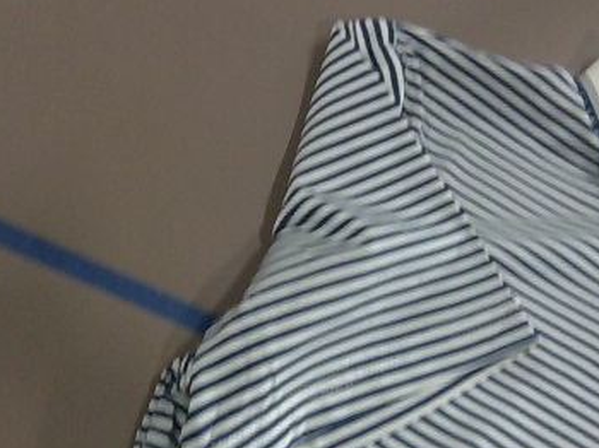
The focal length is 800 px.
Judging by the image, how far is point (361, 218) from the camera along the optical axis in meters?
0.347

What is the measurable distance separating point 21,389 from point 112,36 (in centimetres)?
16.4

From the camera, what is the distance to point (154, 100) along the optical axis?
1.147 feet

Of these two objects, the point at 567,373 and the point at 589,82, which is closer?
the point at 567,373

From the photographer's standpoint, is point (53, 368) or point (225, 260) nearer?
point (53, 368)

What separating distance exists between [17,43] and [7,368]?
14.3 centimetres

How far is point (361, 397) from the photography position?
0.317m

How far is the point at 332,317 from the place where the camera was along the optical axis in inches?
12.78

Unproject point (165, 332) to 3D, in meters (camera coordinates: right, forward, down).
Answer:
(-0.053, 0.308, 0.043)

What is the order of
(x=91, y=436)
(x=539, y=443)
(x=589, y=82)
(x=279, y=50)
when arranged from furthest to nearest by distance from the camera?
(x=589, y=82) → (x=279, y=50) → (x=539, y=443) → (x=91, y=436)

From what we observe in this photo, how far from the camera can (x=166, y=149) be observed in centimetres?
34.2

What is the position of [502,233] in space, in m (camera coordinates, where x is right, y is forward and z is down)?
(0.093, 0.375, 0.005)

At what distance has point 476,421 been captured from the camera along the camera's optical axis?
13.07 inches

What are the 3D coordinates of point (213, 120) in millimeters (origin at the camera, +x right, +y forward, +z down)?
(-39, 356, -46)

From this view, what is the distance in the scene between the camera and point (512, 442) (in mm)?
333

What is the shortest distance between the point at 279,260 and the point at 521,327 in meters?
0.112

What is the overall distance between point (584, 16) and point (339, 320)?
25.4cm

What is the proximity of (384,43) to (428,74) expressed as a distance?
28 millimetres

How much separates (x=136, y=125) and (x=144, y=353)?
3.98 inches

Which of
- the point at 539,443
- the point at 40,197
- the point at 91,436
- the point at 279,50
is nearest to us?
the point at 91,436

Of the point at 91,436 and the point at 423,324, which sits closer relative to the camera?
the point at 91,436

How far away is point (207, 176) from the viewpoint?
0.343 m

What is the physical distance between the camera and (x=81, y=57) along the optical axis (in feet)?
1.135
